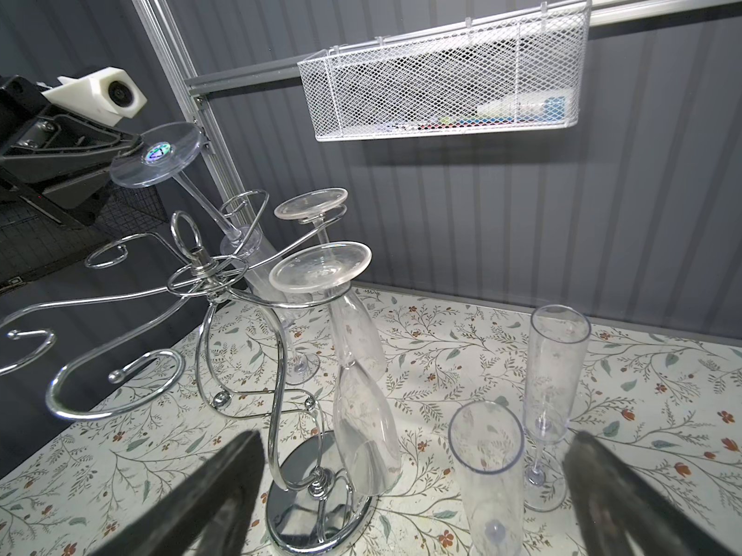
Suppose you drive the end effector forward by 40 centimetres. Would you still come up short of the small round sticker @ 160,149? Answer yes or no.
No.

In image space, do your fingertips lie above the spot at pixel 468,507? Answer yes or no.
Yes.

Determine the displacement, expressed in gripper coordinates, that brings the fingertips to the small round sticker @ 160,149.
194 millimetres to the left, then 58 millimetres up, then 197 millimetres forward.

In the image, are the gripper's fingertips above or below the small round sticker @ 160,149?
Below.

